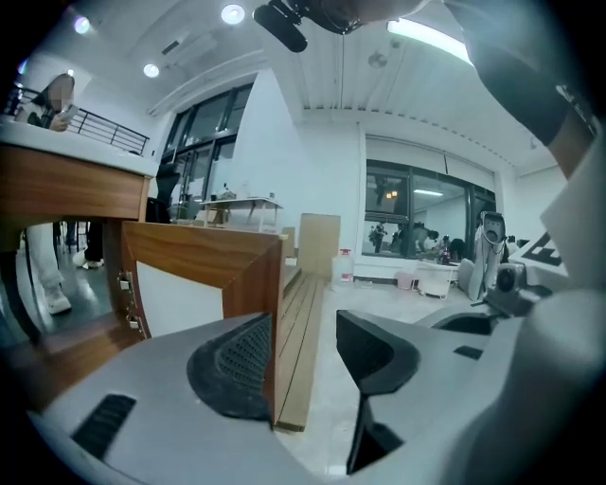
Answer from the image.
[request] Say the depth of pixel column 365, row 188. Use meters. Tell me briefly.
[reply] The distance from the camera to pixel column 365, row 188 is 2.00 meters.
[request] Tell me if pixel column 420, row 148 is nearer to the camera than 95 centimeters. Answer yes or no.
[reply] No
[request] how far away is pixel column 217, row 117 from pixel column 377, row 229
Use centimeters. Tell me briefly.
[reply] The distance from pixel column 377, row 229 to pixel column 217, row 117 is 474 centimeters.
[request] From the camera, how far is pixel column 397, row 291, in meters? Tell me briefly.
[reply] Pixel column 397, row 291 lies at roughly 1.81 meters from the camera.
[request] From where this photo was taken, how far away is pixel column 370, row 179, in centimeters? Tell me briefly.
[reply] Pixel column 370, row 179 lies at roughly 215 centimeters from the camera.
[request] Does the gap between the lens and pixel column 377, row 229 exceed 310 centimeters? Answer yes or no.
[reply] No
